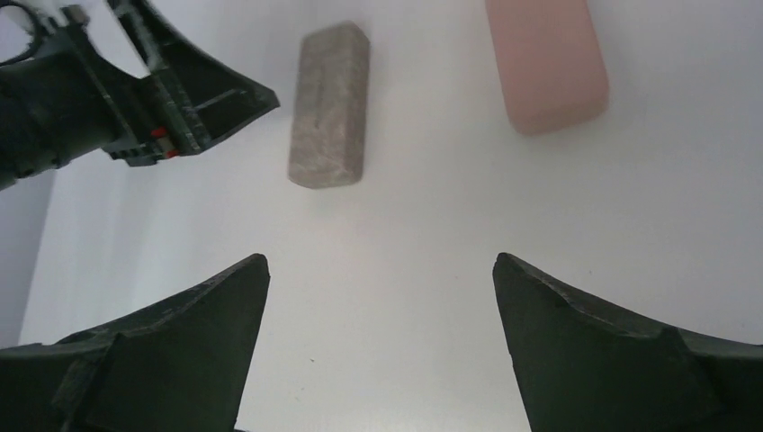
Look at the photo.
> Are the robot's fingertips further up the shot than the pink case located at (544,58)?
no
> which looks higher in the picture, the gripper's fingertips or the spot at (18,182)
the spot at (18,182)
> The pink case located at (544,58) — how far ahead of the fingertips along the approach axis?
about 185 mm
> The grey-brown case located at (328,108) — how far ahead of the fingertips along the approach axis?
about 224 mm
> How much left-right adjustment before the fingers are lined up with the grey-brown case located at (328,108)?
49 mm to the left
